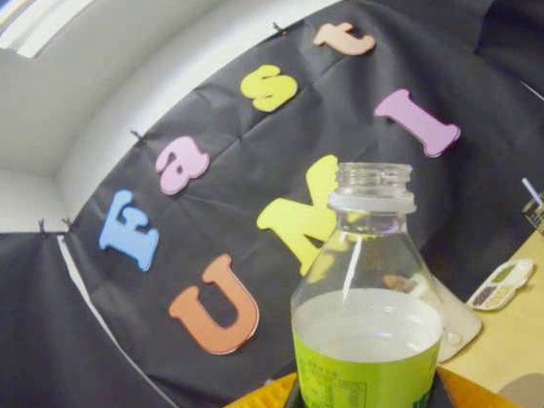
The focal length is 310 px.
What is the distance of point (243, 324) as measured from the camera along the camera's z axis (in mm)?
870

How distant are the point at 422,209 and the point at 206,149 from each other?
2.519 feet

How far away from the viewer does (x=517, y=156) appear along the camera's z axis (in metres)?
0.736

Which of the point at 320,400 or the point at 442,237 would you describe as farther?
the point at 442,237

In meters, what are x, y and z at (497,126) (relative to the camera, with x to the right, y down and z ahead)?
(0.691, -0.326, 0.788)

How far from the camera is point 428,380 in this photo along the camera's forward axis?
0.093 metres

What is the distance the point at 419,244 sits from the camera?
30.37 inches

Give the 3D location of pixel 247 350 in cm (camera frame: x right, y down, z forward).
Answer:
(-9.9, 48.9, 84.0)

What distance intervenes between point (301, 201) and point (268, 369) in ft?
1.921

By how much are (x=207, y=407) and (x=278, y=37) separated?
5.471ft

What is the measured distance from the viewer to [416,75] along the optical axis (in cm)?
93.2

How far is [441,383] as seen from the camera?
97 millimetres

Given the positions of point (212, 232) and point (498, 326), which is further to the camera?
point (212, 232)

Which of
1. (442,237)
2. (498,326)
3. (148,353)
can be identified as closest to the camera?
(498,326)

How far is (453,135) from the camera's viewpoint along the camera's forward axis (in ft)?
2.717

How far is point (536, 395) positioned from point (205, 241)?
96.3 cm

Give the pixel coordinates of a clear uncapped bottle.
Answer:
[366, 347]

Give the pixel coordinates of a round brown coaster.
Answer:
(528,392)

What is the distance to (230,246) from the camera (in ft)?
3.160
